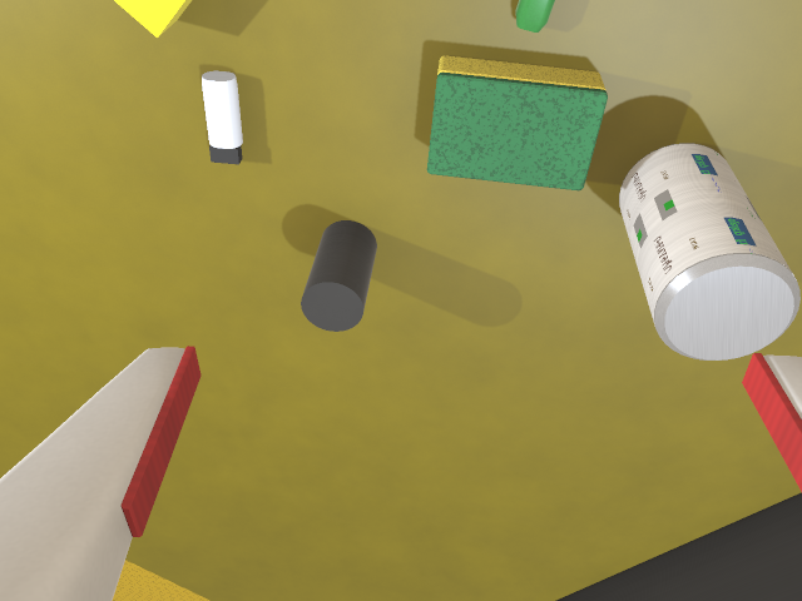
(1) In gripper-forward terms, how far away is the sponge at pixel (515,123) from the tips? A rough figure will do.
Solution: around 28 cm
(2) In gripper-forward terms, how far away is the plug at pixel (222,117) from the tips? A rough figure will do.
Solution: around 31 cm
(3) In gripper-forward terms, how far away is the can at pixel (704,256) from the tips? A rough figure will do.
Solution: around 19 cm
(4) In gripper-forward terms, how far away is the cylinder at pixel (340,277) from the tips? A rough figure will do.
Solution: around 26 cm
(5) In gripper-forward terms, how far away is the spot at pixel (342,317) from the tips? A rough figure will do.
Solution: around 25 cm
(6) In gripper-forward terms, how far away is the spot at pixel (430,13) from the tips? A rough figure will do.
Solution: around 31 cm
